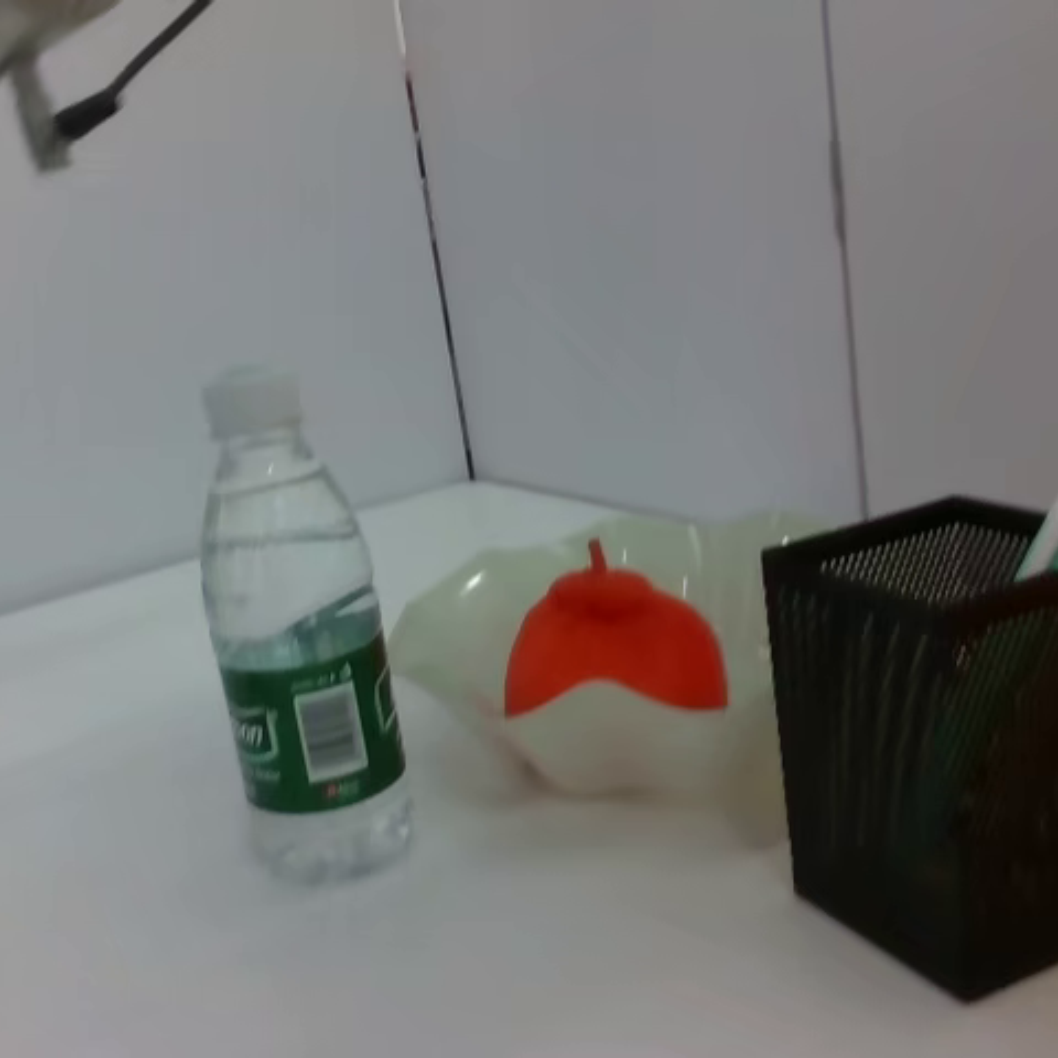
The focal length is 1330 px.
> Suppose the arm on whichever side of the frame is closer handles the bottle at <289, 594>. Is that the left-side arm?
yes
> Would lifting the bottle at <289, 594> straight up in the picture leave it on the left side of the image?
yes
